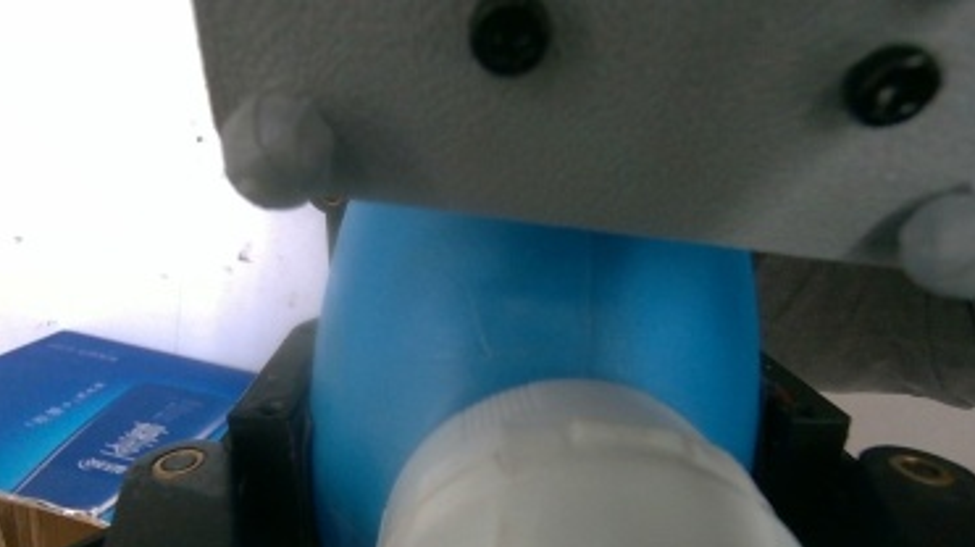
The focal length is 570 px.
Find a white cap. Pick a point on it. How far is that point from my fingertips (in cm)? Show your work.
Where the fingertips would meet: pixel (498, 354), depth ≈ 11.4 cm
White cap: pixel (589, 524), depth ≈ 5.2 cm
Forward = object depth − fingertip depth = 5.2 − 11.4 = -6.2 cm
Right of the fingertips ≈ 0.3 cm
Down from the fingertips ≈ 1.1 cm
Straight-line distance = √(forward² + right² + down²) = √((-6.2)² + 0.3² + 1.1²) = 6.3 cm
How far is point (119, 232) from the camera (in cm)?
37.1
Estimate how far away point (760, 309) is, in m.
0.485
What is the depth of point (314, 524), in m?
0.082
